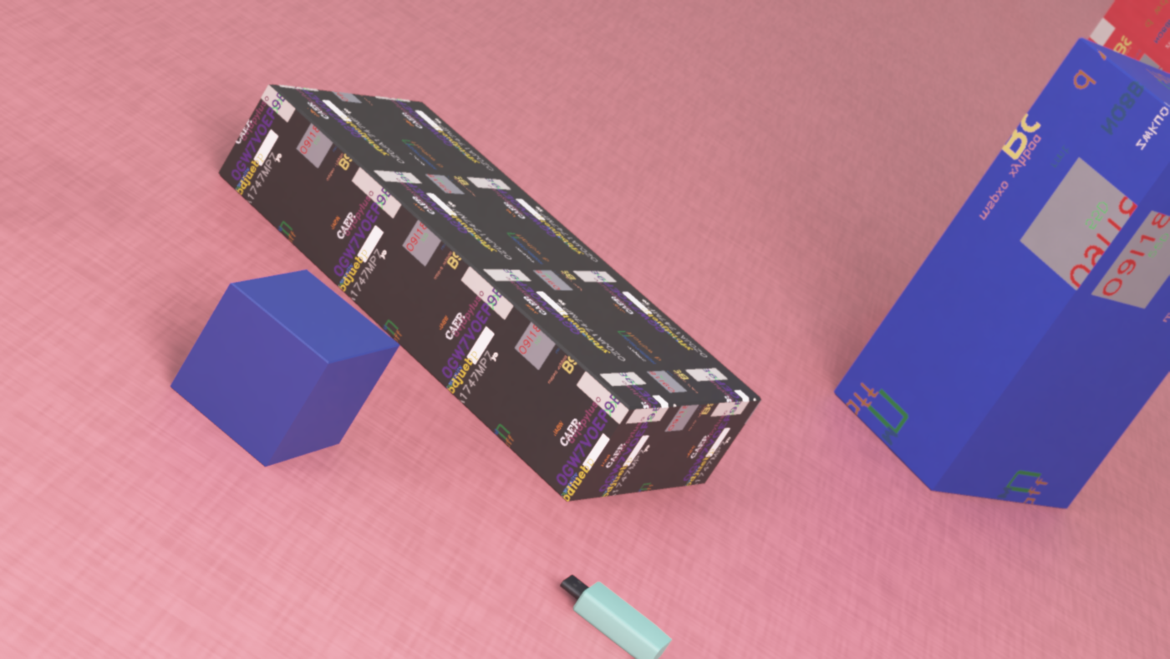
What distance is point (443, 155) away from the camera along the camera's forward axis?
0.84 m

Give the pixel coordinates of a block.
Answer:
(283, 365)

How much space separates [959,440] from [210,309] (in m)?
0.33

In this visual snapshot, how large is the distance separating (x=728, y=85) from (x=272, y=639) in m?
0.78

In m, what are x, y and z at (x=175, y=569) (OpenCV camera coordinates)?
(-0.098, 0.058, 0.593)

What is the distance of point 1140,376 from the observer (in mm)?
984

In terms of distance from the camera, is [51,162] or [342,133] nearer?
[51,162]

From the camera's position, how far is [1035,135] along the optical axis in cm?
93.4

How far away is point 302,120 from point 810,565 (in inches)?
8.69

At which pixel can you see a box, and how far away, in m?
(489, 293), 0.765 m

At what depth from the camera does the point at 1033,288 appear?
36.48 inches

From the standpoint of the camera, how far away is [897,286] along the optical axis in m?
1.17

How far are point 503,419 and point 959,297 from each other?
0.833 feet

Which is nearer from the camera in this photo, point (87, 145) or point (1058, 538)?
point (87, 145)

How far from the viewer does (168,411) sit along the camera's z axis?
2.165ft

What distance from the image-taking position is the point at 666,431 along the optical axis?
771mm

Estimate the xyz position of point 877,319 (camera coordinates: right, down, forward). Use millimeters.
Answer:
(131, -5, 1107)

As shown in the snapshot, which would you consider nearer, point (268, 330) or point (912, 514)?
point (268, 330)

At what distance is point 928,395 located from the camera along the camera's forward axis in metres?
0.95
